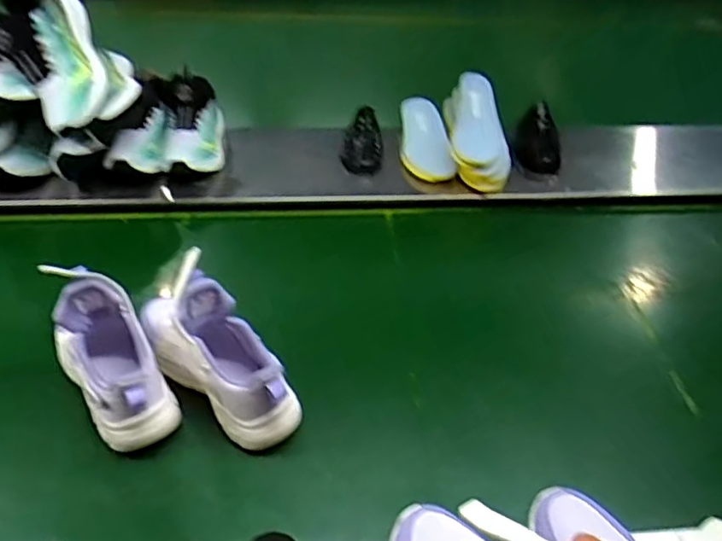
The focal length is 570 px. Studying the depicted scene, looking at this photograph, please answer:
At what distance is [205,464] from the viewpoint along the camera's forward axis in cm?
61.2

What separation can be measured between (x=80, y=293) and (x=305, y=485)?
32.2 centimetres

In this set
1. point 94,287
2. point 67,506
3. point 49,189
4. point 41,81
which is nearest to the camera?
point 67,506

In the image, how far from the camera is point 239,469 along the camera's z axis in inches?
24.04

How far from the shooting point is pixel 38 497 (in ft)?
1.890

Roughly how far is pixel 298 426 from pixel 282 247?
14.24 inches

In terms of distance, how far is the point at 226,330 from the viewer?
0.649m

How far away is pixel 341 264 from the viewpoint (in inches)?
35.70

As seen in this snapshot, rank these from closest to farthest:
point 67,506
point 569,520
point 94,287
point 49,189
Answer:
point 569,520 < point 67,506 < point 94,287 < point 49,189

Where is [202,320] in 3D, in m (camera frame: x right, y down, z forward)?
(-0.178, 0.056, 0.637)

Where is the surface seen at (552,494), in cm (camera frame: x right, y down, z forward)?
(18.0, 21.0, 53.4)

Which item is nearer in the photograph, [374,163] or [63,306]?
[63,306]

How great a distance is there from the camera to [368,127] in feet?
3.532

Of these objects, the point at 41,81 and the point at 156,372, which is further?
the point at 41,81

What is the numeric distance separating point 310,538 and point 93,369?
28.8 cm

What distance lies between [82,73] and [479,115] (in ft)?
2.195

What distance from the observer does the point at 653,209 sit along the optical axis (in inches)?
46.68

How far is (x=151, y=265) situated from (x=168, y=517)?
1.654 feet

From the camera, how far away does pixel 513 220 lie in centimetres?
94.8

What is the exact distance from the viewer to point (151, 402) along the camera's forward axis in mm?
616

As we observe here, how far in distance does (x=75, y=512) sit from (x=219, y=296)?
0.255m

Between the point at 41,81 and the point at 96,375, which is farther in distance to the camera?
the point at 41,81

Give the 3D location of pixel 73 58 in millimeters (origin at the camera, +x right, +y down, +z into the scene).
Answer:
(-413, -305, 816)
